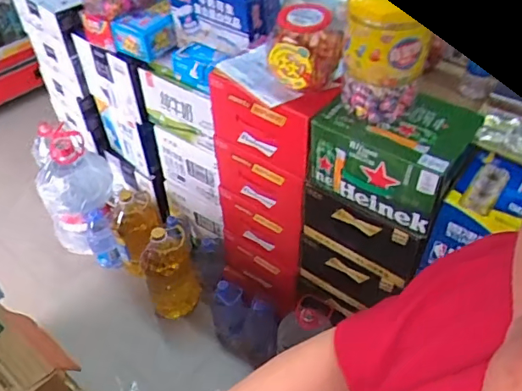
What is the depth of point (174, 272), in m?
1.479
